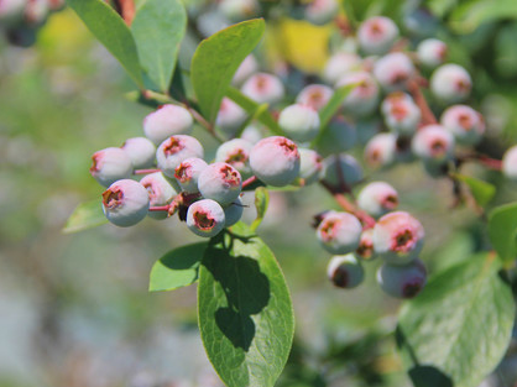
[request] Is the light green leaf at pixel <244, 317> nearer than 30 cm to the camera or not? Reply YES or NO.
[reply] YES
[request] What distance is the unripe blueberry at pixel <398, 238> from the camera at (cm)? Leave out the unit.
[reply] 23.5
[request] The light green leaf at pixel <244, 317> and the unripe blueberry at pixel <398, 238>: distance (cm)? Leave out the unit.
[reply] 4.3
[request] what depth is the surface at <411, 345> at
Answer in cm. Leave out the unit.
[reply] 26.7
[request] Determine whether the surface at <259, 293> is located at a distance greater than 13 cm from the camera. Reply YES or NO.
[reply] YES
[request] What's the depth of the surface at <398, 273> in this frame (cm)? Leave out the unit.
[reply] 25.2
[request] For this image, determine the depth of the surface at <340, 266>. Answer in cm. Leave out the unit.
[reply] 25.8
